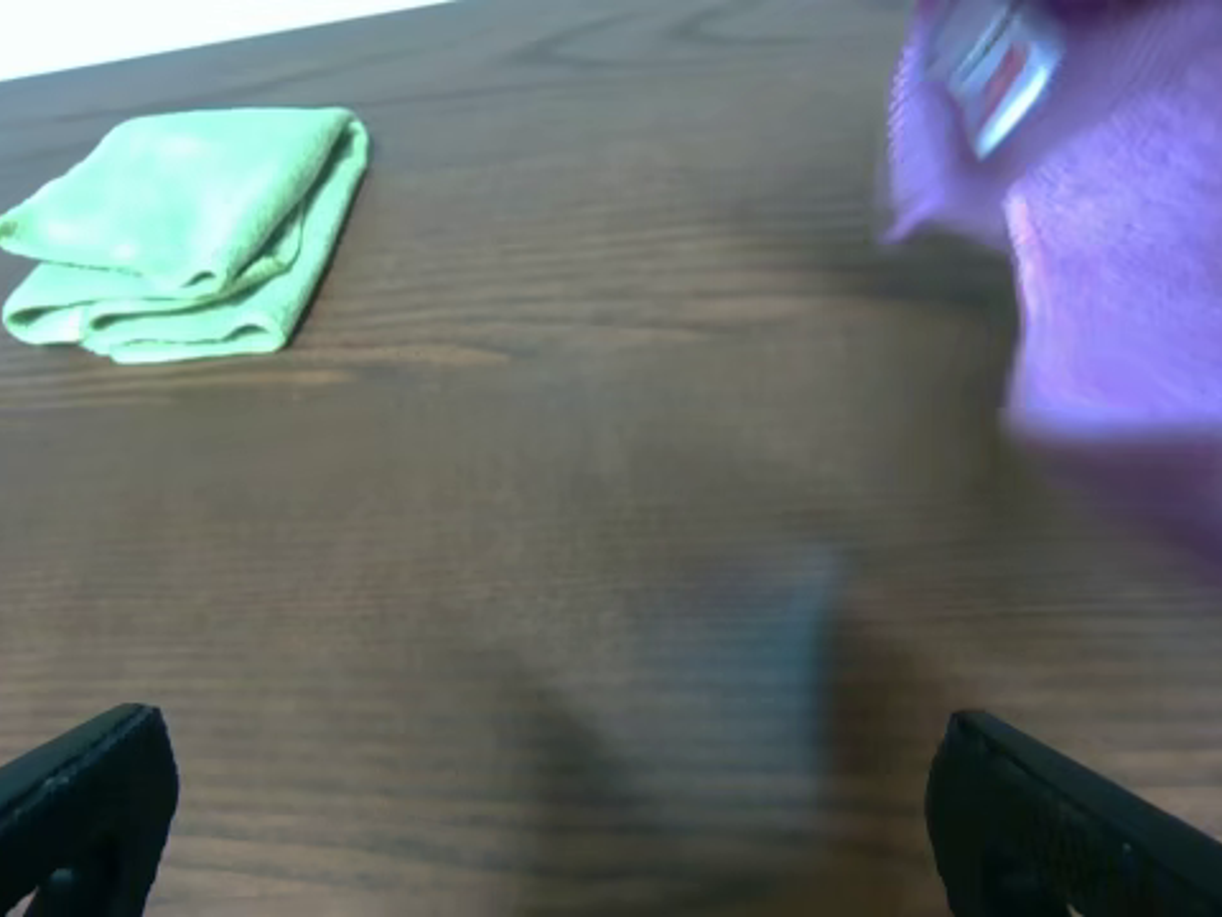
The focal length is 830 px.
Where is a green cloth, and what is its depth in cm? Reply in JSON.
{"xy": [176, 233], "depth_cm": 35.6}
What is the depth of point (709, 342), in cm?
29.9
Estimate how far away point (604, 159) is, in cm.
38.6
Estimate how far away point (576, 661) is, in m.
0.230
